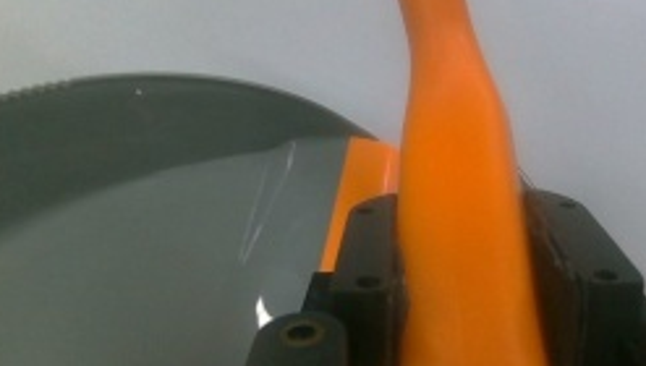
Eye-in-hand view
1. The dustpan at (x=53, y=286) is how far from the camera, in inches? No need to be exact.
7 inches
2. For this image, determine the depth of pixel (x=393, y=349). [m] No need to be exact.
0.08 meters
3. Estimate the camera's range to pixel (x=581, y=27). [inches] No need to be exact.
9 inches
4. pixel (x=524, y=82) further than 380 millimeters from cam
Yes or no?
No
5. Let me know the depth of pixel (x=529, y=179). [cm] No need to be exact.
17 centimeters
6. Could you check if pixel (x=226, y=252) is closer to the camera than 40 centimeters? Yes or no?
Yes
